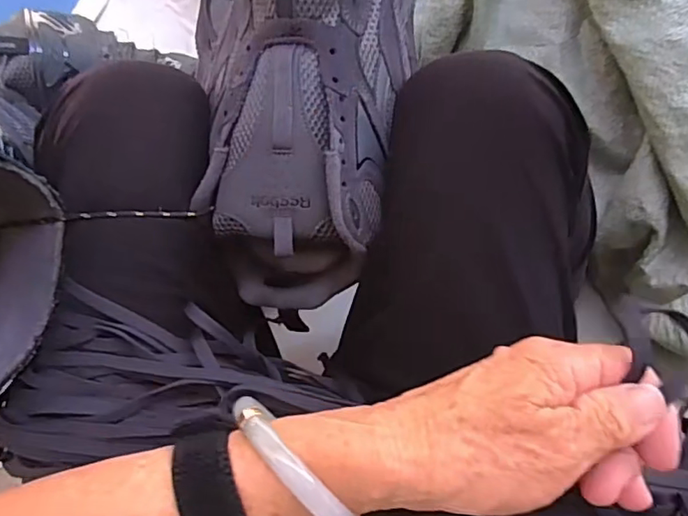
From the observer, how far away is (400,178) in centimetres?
32.2

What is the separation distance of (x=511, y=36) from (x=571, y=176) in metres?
0.298

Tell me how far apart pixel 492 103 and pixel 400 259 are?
9.8cm

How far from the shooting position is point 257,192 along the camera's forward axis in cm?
31.6

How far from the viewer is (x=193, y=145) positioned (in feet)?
1.096

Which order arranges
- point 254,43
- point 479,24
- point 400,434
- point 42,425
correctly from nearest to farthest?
point 400,434
point 42,425
point 254,43
point 479,24

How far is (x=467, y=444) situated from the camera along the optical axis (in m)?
0.195

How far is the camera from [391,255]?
32.8 cm

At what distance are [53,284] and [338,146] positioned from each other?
0.184m

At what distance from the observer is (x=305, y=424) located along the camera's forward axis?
0.671 feet

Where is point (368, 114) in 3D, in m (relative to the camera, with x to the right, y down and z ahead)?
(0.013, -0.084, 0.327)

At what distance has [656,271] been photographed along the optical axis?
57.4cm

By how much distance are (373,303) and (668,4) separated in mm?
401

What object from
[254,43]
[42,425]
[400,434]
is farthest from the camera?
[254,43]

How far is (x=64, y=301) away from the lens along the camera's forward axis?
1.041ft

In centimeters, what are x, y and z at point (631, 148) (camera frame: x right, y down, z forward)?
(28.5, -11.0, 57.6)

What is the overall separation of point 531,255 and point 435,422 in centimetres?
14.4

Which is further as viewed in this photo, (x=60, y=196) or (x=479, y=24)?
(x=479, y=24)

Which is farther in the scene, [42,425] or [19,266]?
[19,266]

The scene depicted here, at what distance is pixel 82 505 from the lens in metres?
0.190

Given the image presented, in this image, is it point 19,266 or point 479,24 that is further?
point 479,24

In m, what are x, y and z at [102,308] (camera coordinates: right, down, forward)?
(-0.139, 0.029, 0.310)

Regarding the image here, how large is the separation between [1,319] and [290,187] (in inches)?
7.88
